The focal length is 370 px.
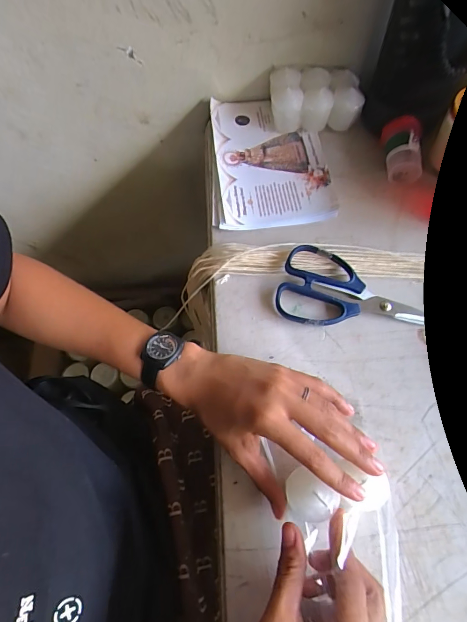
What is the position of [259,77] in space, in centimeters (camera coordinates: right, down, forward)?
(3.7, -32.6, 51.9)

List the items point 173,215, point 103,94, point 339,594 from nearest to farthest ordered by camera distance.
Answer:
point 339,594, point 103,94, point 173,215

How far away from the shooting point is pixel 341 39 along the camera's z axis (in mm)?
482

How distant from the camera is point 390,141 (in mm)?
446

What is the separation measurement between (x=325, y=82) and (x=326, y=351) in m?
0.36

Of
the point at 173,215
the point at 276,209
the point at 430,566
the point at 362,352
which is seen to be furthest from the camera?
the point at 173,215

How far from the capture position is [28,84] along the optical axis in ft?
1.62

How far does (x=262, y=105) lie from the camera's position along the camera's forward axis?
20.96 inches

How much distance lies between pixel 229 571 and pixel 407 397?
0.22m

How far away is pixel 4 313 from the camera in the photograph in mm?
353

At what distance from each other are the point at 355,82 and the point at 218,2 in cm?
20.1

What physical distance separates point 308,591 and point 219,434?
0.12 m

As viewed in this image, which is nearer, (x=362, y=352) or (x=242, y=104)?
(x=362, y=352)

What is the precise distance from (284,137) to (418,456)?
415 mm

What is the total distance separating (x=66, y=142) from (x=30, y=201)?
0.535 feet

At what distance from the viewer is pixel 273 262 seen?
40.7cm

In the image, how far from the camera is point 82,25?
1.451ft

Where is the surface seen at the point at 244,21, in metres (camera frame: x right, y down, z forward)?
(0.014, -0.364, 0.465)

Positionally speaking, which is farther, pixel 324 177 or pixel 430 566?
pixel 324 177

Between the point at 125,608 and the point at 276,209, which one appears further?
the point at 276,209

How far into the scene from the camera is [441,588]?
286 millimetres

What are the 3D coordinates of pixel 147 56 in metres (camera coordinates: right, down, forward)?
(-0.112, -0.329, 0.480)

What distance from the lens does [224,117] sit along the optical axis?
20.40 inches
